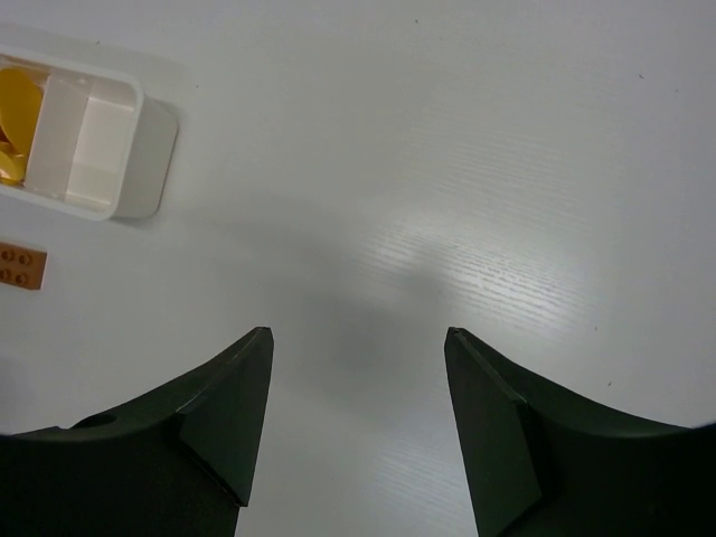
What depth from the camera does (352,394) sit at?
328 millimetres

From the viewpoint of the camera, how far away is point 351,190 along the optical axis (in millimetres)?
326

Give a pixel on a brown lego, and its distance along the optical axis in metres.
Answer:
(20, 269), 0.357 metres

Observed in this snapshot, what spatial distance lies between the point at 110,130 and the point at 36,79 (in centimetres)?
6.3

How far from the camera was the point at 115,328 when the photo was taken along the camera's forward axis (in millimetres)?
352

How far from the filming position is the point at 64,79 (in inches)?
12.66

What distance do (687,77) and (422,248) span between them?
21.3 cm

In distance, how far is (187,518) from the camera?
77 millimetres

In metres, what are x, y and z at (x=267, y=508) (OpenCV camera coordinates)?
(-0.076, 0.182, 0.338)

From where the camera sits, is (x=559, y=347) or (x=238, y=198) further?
(x=238, y=198)

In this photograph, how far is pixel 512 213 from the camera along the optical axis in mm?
311

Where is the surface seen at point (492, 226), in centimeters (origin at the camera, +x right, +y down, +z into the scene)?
(9.0, -3.4, 31.4)

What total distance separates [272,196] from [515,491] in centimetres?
28.7

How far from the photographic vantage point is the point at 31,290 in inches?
14.18

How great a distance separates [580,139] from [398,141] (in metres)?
0.127

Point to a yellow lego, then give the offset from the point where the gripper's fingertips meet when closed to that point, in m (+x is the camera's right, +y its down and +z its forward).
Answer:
(13, 123), offset (-0.254, -0.131, 0.169)

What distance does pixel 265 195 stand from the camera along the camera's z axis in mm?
335

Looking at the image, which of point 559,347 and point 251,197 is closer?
point 559,347
